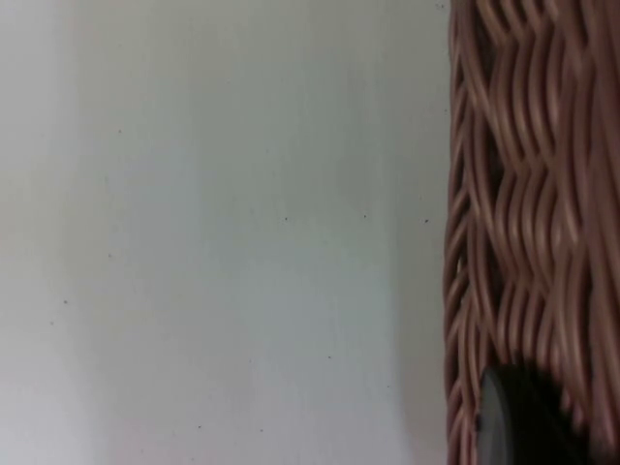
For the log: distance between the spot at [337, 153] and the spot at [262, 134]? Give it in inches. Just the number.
1.3
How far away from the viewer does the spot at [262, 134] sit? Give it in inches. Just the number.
9.1
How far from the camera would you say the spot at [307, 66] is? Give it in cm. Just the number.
23.6
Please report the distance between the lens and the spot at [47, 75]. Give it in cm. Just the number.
20.2
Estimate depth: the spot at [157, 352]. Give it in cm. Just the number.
22.1
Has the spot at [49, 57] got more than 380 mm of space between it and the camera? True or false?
False.
